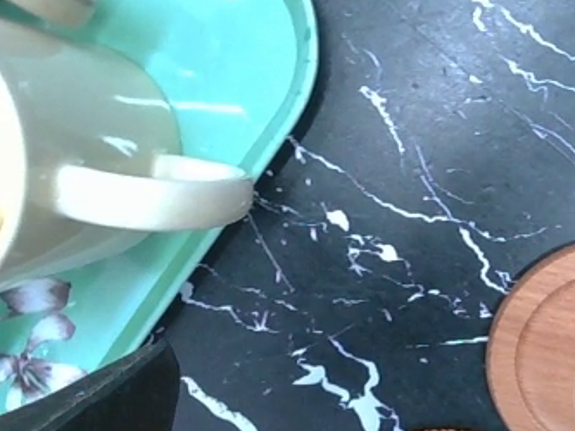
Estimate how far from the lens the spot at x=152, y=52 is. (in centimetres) 25.9 centimetres
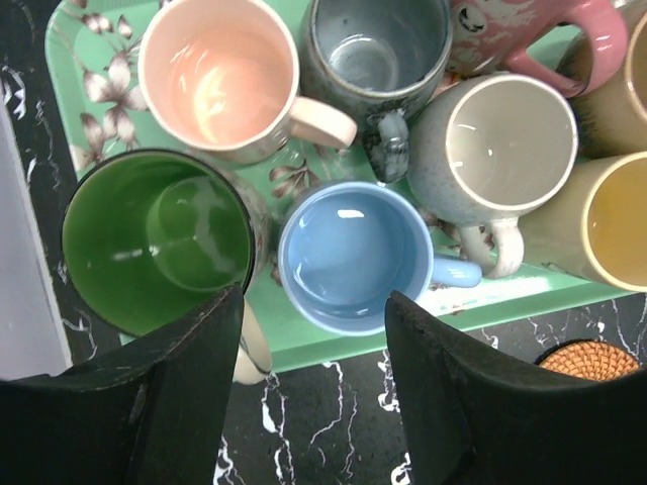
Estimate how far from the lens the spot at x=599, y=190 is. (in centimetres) 28.5 centimetres
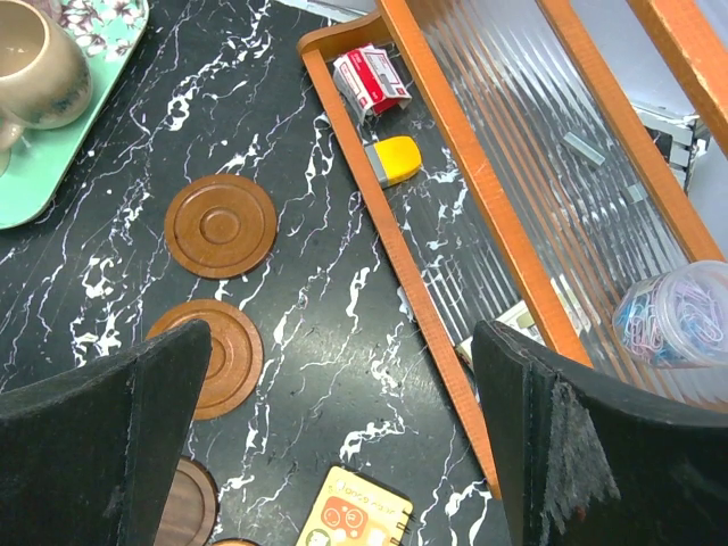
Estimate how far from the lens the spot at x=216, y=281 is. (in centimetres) 43.7 centimetres
